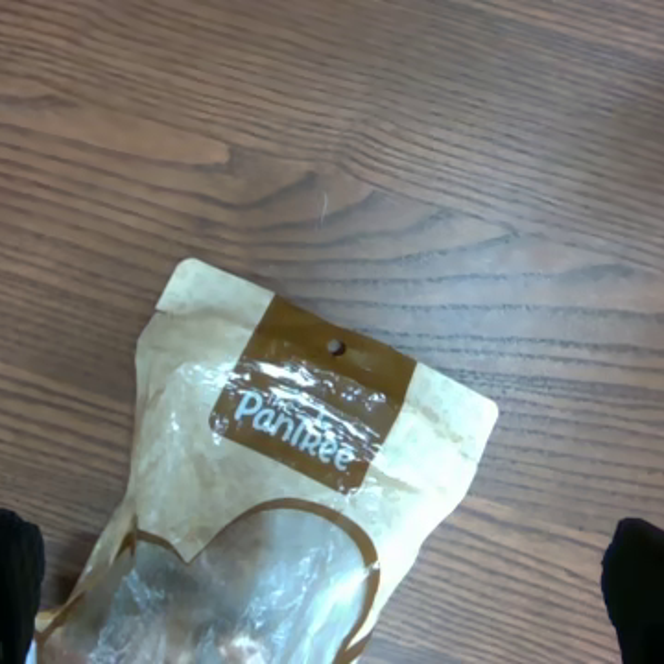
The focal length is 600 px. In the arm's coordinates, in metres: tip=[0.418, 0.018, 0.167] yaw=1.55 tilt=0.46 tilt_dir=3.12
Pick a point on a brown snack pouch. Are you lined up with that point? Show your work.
Brown snack pouch: pixel (310, 439)
Going straight down, the gripper lands at: (311, 417)
Error right in the image ≈ -0.001 m
Error up in the image ≈ -0.010 m
Image right, in the arm's axes = (cos(yaw), sin(yaw)) = (cos(1.55), sin(1.55)) = (0.021, 1.000)
Image up, in the arm's axes = (-sin(yaw), cos(yaw)) = (-1.000, 0.021)
Move = error right * image right + error up * image up = -0.001 * (0.021, 1.000) + (-0.010) * (-1.000, 0.021) = (0.010, -0.001) m
New position = tip + move = (0.418, 0.018) + (0.010, -0.001) = (0.428, 0.017) m
Distance to move = sqrt(0.010^2 + (-0.001)^2) = 0.010 m
Lined up (within 0.02 m)? 0.010 < 0.02, so yes
